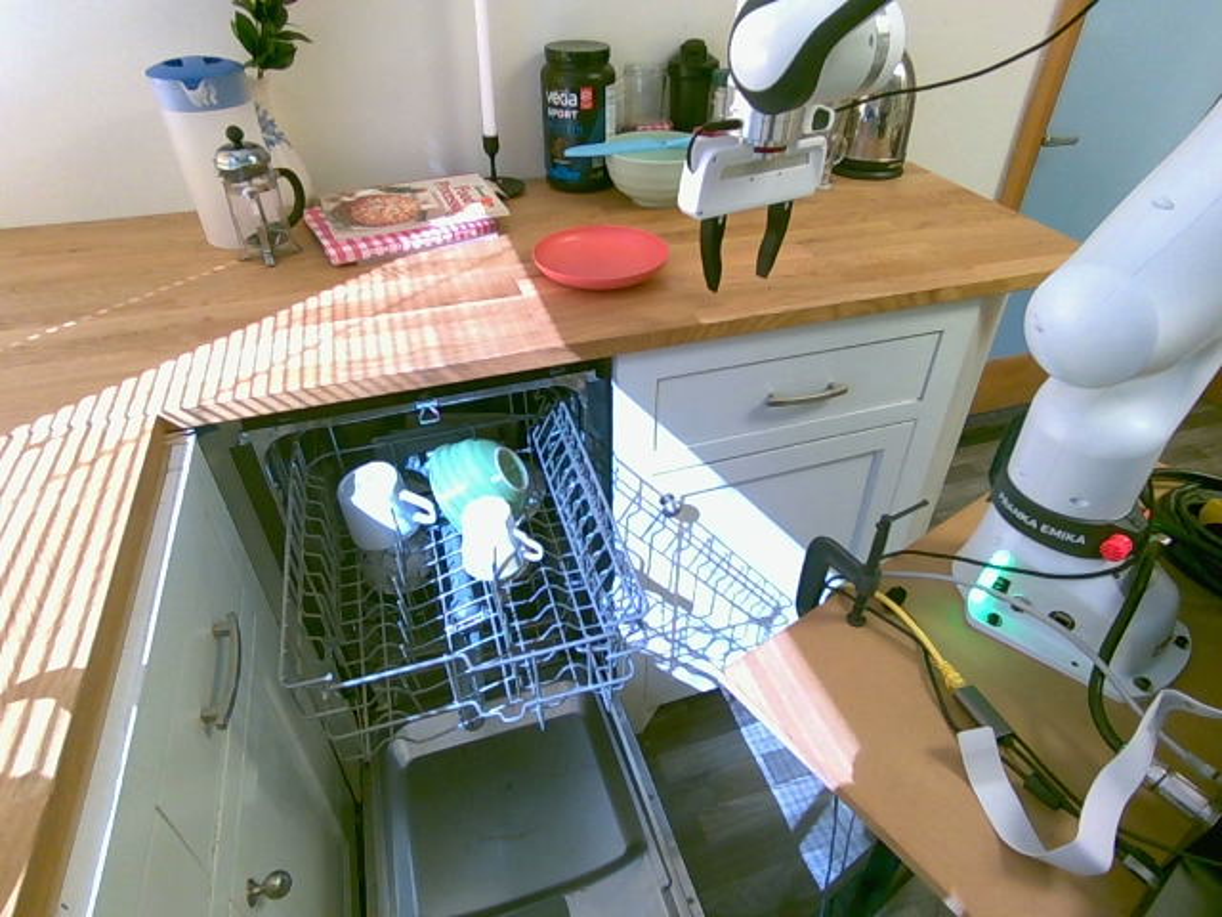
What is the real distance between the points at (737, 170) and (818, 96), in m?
0.151
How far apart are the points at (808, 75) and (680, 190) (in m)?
0.204
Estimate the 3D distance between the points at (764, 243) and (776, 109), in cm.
26.7
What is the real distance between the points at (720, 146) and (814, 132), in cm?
12.0
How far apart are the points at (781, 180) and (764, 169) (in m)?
0.032
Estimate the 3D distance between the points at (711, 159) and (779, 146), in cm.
8.7
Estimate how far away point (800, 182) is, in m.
0.862
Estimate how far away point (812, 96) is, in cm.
65.0
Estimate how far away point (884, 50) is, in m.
0.665
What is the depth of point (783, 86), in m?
0.630
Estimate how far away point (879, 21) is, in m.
0.651
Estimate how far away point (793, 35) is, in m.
0.604
